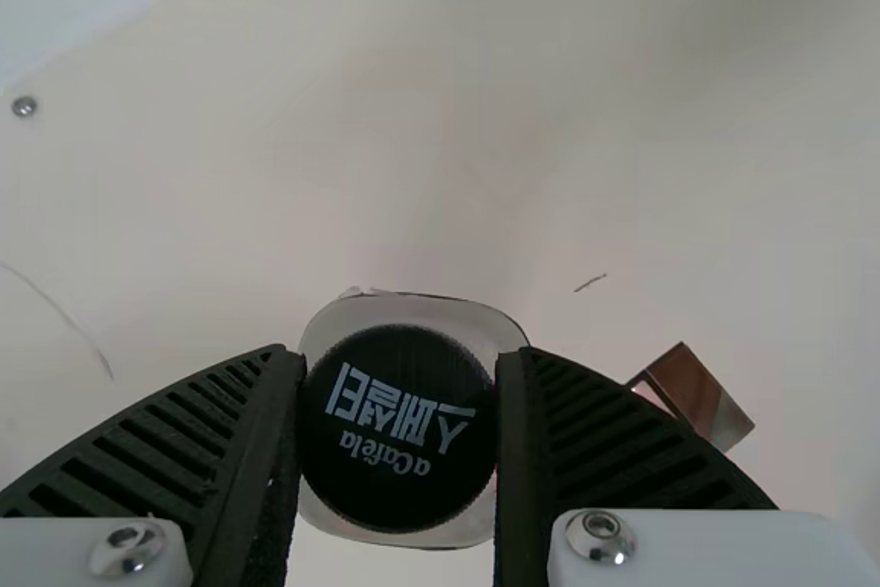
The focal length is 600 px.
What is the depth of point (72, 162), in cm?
35.5
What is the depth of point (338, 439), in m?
0.111
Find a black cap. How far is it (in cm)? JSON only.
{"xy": [397, 430], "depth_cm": 11.1}
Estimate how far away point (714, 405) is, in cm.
32.3
